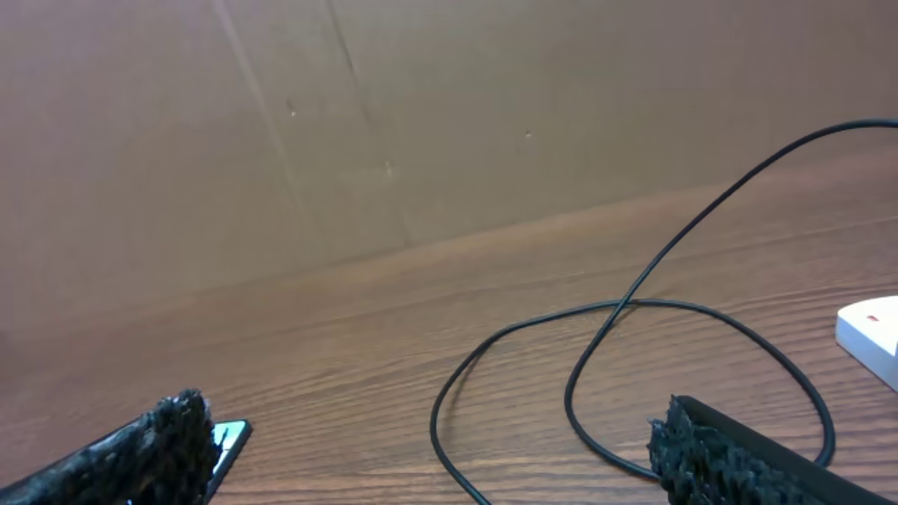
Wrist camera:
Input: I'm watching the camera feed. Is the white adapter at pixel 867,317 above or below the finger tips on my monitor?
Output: Above
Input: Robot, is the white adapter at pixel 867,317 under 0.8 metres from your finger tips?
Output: Yep
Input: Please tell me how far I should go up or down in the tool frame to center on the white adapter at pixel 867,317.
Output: Down by 0.085 metres
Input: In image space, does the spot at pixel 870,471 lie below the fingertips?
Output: Yep
